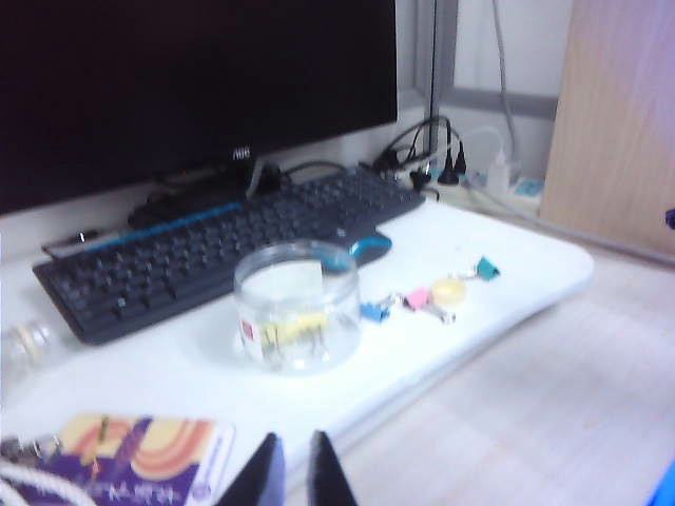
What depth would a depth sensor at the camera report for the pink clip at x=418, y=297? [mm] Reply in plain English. From the look of it, the pink clip at x=418, y=297 is 441 millimetres from the camera.
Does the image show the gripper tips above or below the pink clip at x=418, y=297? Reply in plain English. In the image, the gripper tips are below the pink clip at x=418, y=297.
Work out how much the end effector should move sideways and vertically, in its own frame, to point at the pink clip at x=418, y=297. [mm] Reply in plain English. In the gripper's frame, pointing the fingers straight at the pink clip at x=418, y=297 calls for a shift of 72 millimetres to the right and 169 millimetres down.
